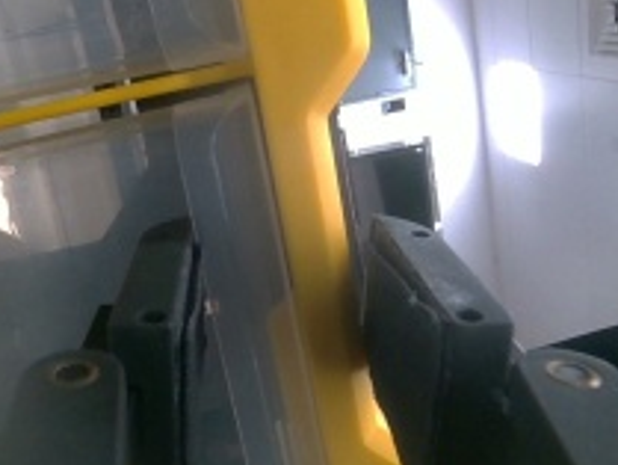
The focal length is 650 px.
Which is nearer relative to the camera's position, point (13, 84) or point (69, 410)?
point (69, 410)

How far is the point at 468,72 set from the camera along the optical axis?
4164mm

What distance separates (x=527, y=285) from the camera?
3.812 m

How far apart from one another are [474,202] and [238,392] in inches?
169.80

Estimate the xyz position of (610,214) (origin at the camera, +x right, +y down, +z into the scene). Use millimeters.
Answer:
(1364, -82, 3123)

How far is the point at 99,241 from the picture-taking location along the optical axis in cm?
9.2

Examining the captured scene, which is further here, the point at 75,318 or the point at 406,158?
the point at 406,158

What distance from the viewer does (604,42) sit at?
3.101 m

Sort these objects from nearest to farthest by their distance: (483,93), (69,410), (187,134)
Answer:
(69,410), (187,134), (483,93)

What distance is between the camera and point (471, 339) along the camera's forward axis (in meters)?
0.070

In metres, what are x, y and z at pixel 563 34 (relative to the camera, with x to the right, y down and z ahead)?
(1.246, -0.985, 3.351)

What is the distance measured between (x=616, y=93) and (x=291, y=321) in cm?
332.3

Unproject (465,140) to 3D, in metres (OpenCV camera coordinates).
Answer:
(0.975, -0.583, 4.223)

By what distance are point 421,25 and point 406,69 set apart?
286mm

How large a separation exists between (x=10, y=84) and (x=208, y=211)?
0.032m

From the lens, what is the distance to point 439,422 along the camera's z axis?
0.240ft

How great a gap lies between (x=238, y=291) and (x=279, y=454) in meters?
0.024

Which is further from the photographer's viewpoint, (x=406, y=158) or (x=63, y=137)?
(x=406, y=158)

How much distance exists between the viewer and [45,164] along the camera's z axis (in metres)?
0.088

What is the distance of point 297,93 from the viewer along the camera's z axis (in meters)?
0.090

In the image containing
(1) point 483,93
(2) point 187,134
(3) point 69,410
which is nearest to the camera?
(3) point 69,410

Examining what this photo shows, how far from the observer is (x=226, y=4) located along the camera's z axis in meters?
0.090

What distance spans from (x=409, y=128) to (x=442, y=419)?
170.24 inches
